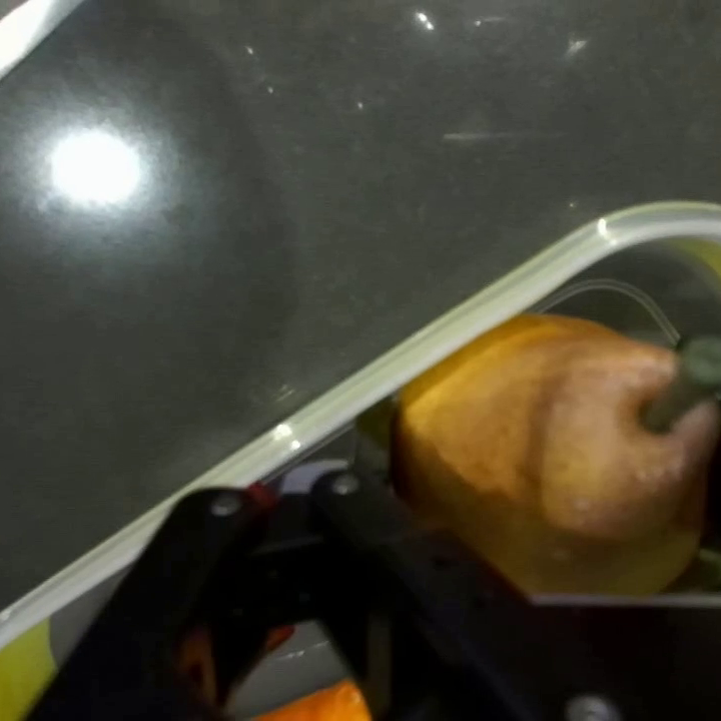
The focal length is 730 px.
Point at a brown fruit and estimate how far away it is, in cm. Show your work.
Position in the image: (534, 467)
Edges: (394, 429), (704, 480)
Size in pixels = √((704 − 394)² + (480 − 429)²) = 314 px
Actual size ≈ 5.9 cm
Depth = focal length × actual size ÷ size in pixels = 730 × 5.9 ÷ 314 = 13.7 cm
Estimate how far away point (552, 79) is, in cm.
18.1
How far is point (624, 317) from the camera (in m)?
0.189
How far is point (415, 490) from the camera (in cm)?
14.4
